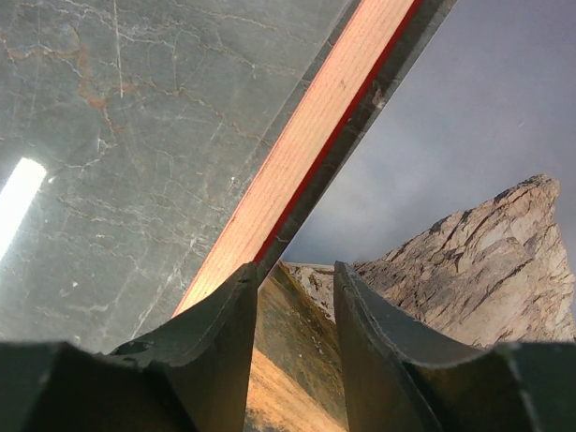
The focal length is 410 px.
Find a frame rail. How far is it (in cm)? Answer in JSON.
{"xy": [305, 157], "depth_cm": 15.5}
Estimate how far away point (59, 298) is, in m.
0.196
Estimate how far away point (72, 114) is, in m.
0.190
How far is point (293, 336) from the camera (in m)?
0.163
